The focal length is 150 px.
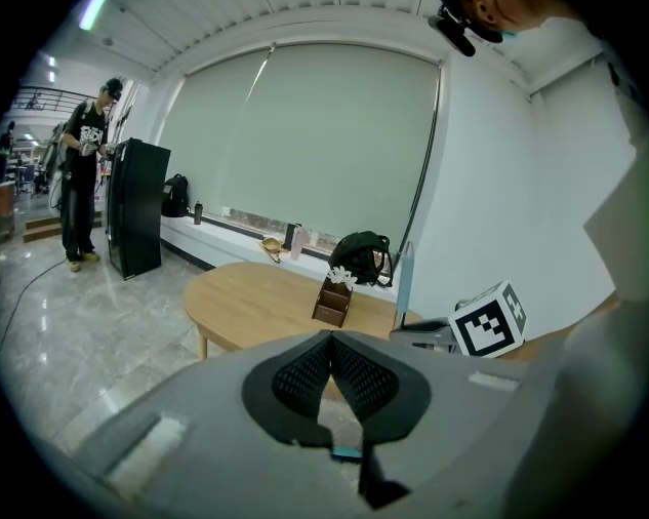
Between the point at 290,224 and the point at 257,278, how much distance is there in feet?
2.37

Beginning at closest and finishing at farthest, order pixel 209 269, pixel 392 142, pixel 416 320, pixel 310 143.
pixel 416 320 < pixel 392 142 < pixel 310 143 < pixel 209 269

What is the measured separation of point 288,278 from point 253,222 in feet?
3.36

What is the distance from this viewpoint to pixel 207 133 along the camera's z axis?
115.1 cm

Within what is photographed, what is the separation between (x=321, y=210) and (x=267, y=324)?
961 millimetres

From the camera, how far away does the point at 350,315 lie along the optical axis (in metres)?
0.56

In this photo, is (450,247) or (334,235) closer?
(450,247)

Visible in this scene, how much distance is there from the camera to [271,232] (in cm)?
144.2

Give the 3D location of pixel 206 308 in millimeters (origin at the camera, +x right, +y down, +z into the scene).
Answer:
(-345, 144, 382)

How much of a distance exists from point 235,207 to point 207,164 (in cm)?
63.6

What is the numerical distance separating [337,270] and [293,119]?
51.89 inches

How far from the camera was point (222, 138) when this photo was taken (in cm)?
114.4

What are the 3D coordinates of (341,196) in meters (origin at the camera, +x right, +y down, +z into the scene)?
(0.131, -0.478, 1.117)

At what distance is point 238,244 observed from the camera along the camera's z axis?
44.73 inches

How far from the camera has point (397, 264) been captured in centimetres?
118.0

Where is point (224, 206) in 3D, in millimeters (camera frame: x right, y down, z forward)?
(-982, -513, 1321)

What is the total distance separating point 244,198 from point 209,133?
0.94m

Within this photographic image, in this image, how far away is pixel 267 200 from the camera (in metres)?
1.23

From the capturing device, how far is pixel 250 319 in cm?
40.6

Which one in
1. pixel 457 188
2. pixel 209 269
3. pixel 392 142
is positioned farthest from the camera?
pixel 209 269

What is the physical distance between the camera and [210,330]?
0.33 m

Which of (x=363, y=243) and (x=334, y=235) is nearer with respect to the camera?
(x=363, y=243)

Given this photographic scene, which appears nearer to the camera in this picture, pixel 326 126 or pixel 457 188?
pixel 457 188
